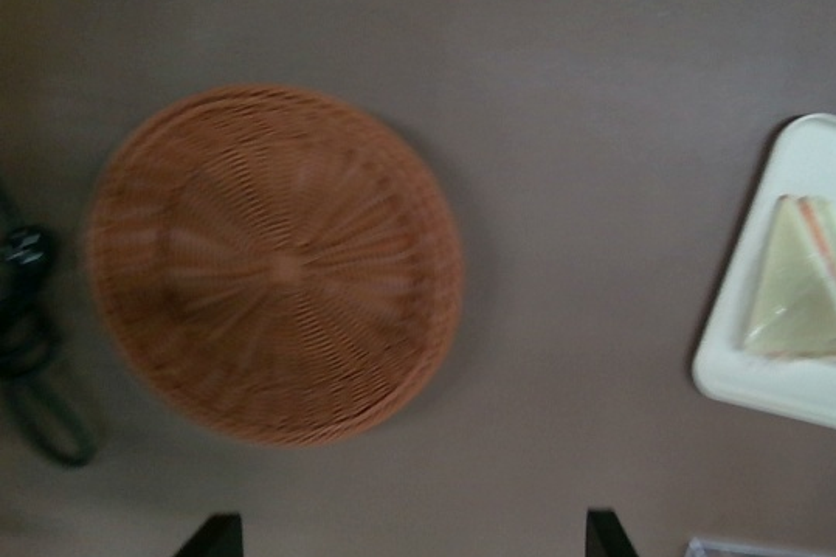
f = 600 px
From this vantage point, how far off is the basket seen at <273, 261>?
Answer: Around 51.0cm
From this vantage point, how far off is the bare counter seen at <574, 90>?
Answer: Around 50.5cm
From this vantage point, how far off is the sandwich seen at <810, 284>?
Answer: Around 54.3cm
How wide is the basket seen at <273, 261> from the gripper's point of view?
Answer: Around 29.7cm
